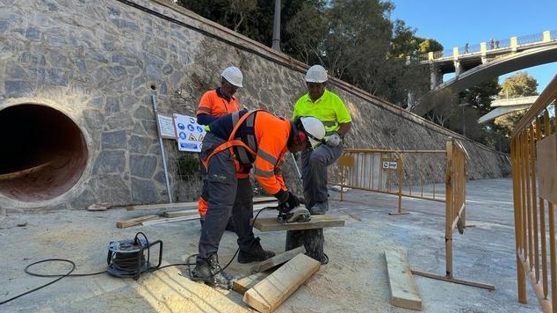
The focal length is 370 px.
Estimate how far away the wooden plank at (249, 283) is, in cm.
270.9
